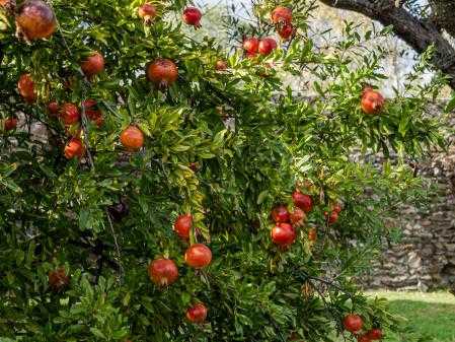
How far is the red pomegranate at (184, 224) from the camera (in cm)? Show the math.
Opposite edges: (183, 213), (183, 239)
Physical size ≈ 8.5 cm
Size in pixels = 239 − 213 = 26 px
Focal length ≈ 670 px
Distance = focal length × physical size / size in pixels = 670 × 8.5 / 26 = 219.0 cm
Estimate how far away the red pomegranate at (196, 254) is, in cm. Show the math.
Opposite edges: (184, 256), (212, 256)
Physical size ≈ 9.4 cm
Size in pixels = 212 − 184 = 28 px
Distance = focal length × physical size / size in pixels = 670 × 9.4 / 28 = 224.9 cm
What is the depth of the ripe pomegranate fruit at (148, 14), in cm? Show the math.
Opposite edges: (147, 2), (147, 23)
Physical size ≈ 8.1 cm
Size in pixels = 23 − 2 = 21 px
Distance = focal length × physical size / size in pixels = 670 × 8.1 / 21 = 258.4 cm
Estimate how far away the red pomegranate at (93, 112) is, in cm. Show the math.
Opposite edges: (87, 99), (99, 126)
Physical size ≈ 10.9 cm
Size in pixels = √((99 − 87)² + (126 − 99)²) = 30 px
Distance = focal length × physical size / size in pixels = 670 × 10.9 / 30 = 243.4 cm
